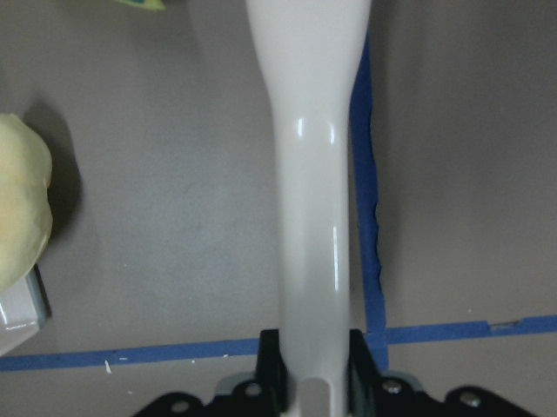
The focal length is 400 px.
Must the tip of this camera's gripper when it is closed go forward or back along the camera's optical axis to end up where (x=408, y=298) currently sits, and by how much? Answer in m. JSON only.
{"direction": "forward", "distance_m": 0.038}

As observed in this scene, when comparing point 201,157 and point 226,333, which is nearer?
point 201,157

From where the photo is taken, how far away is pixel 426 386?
21.3 cm

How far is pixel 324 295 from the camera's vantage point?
0.125m

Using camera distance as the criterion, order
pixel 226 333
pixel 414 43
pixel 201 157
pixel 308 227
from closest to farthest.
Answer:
pixel 308 227 → pixel 414 43 → pixel 201 157 → pixel 226 333

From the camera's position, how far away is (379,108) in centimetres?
17.2

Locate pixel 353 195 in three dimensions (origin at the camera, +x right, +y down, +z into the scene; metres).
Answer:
(0.034, -0.007, 0.184)

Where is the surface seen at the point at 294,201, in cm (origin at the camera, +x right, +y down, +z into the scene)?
(0.5, -0.3, 12.3)

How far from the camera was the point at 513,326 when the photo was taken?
0.199 meters

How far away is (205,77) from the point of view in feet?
0.571

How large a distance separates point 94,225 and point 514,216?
198 millimetres

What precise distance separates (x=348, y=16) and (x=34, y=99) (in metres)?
0.148

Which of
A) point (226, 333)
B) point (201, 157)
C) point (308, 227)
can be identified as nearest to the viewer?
point (308, 227)

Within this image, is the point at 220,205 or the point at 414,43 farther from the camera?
the point at 220,205

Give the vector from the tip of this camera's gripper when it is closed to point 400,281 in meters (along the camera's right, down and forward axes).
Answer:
(0.047, -0.023, 0.035)

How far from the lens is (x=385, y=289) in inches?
7.79

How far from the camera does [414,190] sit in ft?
0.595

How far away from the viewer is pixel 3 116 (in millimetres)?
170

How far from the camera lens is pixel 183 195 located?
19.1cm

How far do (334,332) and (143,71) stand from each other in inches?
5.27

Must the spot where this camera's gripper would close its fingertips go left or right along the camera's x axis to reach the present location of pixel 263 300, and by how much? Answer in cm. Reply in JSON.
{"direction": "left", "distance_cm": 2.0}

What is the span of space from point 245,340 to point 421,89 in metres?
0.148

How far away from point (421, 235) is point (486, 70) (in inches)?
2.96

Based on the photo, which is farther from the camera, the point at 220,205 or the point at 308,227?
the point at 220,205

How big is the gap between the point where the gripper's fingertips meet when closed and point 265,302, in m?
0.050

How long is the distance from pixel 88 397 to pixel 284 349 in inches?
6.45

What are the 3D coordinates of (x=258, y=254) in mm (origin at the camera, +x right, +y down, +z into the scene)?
(-10, 22, 197)
